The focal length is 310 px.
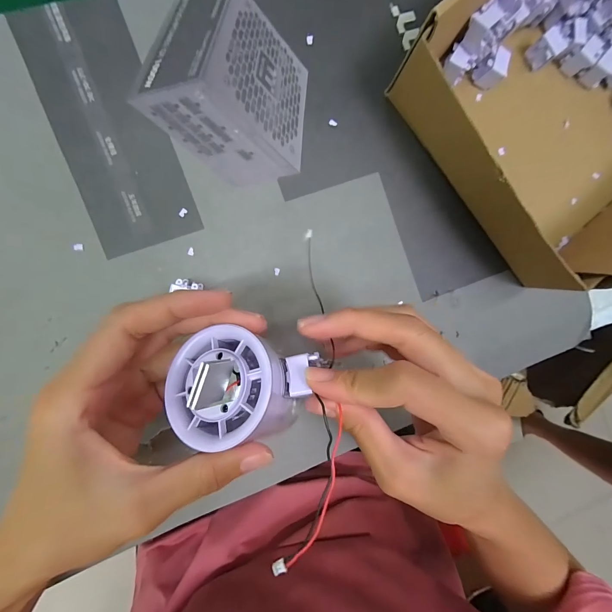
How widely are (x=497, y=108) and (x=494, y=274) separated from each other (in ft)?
0.456

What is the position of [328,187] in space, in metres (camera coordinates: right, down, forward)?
(0.017, -0.091, 0.238)

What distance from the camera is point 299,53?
0.764ft

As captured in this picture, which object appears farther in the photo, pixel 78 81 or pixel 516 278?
pixel 516 278

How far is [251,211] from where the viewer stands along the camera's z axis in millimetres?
231

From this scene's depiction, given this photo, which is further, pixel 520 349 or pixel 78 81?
pixel 520 349

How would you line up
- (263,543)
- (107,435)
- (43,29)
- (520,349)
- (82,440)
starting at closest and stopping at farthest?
(82,440)
(107,435)
(43,29)
(520,349)
(263,543)

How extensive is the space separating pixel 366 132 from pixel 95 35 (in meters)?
0.200

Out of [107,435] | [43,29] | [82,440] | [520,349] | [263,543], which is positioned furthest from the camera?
[263,543]

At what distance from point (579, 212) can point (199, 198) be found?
1.046 ft

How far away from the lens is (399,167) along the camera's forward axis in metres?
0.244

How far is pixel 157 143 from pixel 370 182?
15.9cm

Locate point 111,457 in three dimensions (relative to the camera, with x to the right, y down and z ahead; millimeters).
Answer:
(-82, 64, 130)

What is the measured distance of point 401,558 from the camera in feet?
1.004

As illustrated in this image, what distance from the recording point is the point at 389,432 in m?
0.155

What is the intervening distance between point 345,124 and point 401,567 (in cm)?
39.5

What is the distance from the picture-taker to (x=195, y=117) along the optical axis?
0.735ft

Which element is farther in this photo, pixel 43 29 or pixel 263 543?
pixel 263 543

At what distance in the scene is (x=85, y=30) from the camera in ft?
0.694

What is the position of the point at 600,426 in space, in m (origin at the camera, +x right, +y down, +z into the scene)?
(1.137, 0.464, 1.196)

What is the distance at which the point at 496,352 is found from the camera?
26.6 centimetres

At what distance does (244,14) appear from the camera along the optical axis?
0.742 ft

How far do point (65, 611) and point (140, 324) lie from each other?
5.433ft
